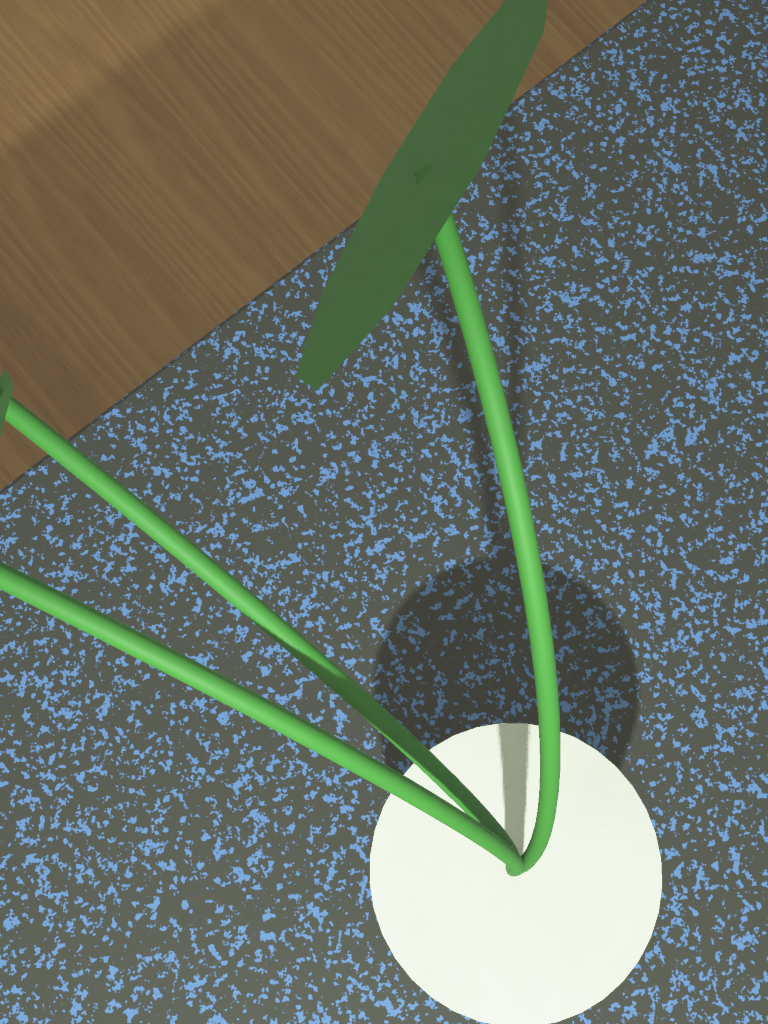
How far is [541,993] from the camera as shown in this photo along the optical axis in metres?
0.36

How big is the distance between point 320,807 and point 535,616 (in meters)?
0.24

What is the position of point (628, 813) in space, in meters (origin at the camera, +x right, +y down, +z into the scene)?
(0.069, 0.085, 0.368)

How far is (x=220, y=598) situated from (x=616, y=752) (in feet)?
0.48

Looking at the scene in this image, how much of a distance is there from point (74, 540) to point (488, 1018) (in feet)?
0.71

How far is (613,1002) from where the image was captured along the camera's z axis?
0.42 metres

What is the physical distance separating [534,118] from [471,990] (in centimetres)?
32.2

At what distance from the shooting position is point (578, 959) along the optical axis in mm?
358

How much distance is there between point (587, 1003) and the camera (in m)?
0.35

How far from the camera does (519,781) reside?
1.213 ft

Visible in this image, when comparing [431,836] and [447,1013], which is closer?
[431,836]

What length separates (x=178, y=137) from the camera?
1.17 meters

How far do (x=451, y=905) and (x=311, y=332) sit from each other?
0.20 m

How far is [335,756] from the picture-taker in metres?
0.23

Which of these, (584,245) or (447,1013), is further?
(584,245)

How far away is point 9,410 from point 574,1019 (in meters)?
0.30

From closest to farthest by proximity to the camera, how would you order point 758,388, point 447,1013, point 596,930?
point 596,930
point 447,1013
point 758,388

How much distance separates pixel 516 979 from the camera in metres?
0.36

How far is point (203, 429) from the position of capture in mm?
471

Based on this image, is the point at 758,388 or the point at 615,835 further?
the point at 758,388

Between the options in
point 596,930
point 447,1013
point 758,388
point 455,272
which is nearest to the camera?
point 455,272

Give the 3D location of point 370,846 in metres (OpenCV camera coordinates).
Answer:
(-0.005, 0.112, 0.436)

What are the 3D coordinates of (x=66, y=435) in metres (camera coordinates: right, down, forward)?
(-0.269, -0.065, 1.101)
